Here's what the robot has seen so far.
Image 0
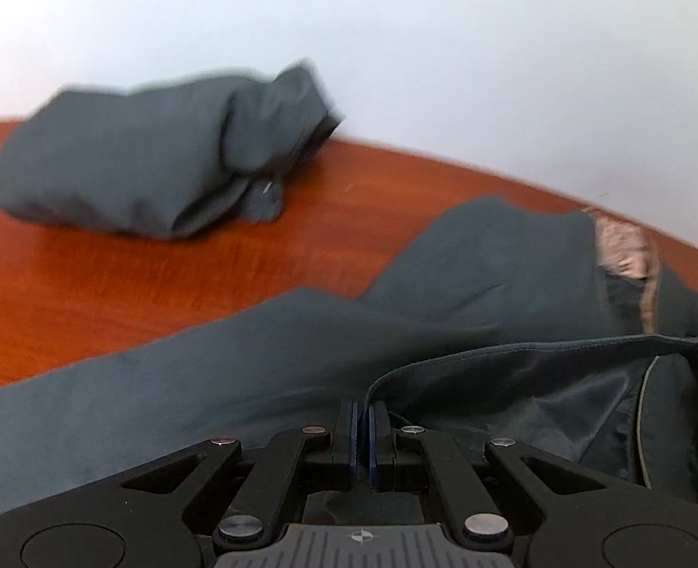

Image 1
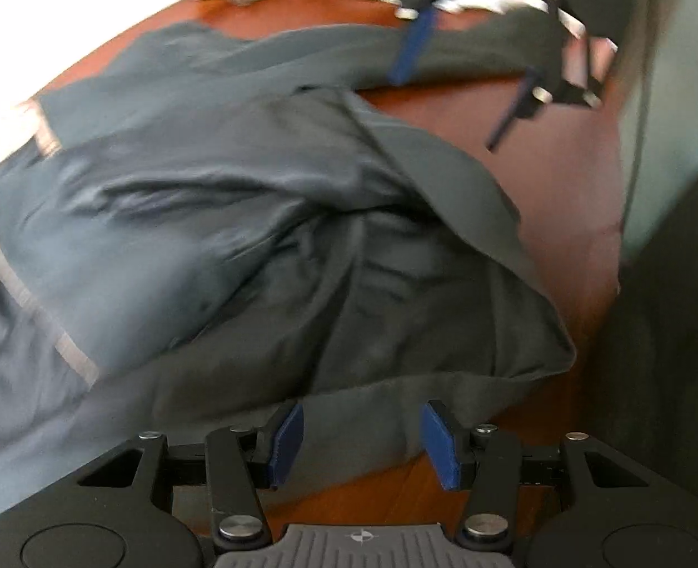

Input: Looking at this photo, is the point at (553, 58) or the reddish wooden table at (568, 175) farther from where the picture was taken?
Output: The reddish wooden table at (568, 175)
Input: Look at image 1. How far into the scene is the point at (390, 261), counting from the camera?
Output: About 269 millimetres
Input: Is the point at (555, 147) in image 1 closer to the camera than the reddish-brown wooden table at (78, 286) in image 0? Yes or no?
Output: No
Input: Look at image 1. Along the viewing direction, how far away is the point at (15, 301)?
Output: About 230 millimetres
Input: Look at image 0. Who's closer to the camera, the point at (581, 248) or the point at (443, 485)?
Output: The point at (443, 485)
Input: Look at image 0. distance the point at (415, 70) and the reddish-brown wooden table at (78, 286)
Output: About 382 millimetres
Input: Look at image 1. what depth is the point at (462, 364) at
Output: About 235 millimetres
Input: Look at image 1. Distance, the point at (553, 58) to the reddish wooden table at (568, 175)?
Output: About 207 millimetres
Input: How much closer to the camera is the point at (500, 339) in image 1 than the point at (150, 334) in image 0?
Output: 42 millimetres
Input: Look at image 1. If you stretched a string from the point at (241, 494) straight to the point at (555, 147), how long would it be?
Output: About 415 millimetres
